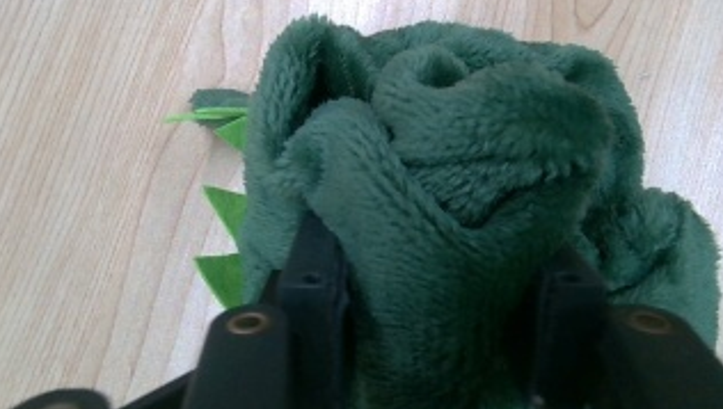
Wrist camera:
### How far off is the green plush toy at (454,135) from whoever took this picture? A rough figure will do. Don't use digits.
eight centimetres

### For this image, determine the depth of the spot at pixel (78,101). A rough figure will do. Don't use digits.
seventeen centimetres

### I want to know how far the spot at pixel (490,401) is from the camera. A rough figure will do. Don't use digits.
nine centimetres

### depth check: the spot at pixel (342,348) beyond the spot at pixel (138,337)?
nope

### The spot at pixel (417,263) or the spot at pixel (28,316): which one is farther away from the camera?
the spot at pixel (28,316)

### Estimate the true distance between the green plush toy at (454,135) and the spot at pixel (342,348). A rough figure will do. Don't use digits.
four centimetres

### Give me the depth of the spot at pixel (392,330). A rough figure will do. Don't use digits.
eight centimetres

